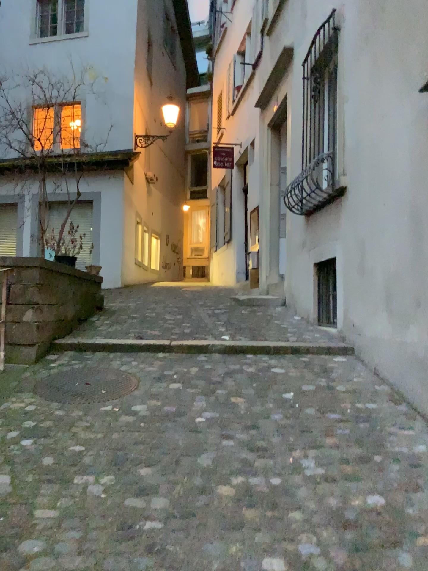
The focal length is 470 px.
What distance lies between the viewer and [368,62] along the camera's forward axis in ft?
13.2

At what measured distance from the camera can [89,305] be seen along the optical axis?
196 inches

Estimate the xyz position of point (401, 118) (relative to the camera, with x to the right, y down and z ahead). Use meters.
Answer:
(1.33, -1.14, 3.35)

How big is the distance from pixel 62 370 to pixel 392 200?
2.80 meters

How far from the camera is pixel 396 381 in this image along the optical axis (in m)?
3.33

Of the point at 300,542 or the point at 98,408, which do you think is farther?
the point at 98,408

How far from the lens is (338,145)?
4770mm

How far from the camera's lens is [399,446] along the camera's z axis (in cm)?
268

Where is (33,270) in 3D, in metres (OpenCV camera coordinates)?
(-1.53, -0.08, 4.03)

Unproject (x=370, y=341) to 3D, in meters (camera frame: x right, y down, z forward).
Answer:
(1.31, 0.52, 3.94)

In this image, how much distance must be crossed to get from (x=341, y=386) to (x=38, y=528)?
2430 mm

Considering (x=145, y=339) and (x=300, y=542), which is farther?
(x=145, y=339)

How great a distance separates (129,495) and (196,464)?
16.6 inches

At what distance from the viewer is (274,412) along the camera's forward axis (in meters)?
3.09

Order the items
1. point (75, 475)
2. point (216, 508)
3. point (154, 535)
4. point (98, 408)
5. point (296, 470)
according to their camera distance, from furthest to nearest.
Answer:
point (98, 408) → point (296, 470) → point (75, 475) → point (216, 508) → point (154, 535)

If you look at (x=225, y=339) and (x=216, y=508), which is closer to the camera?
(x=216, y=508)

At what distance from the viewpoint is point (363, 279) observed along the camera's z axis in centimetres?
415

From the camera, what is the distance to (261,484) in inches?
89.6

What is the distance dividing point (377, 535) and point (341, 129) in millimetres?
3832

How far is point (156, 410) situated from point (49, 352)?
149 centimetres

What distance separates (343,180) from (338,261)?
2.71 ft

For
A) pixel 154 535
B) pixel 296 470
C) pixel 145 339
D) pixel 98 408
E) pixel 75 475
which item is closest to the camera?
pixel 154 535

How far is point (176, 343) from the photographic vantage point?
14.7 feet
